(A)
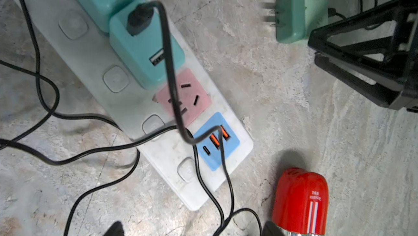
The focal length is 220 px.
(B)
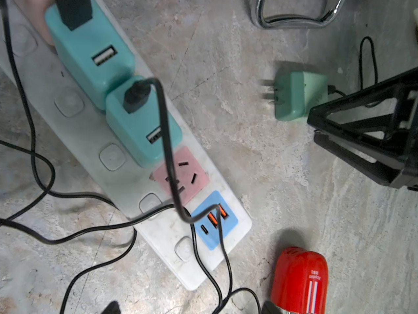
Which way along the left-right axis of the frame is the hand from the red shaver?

left

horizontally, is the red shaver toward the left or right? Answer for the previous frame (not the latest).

right

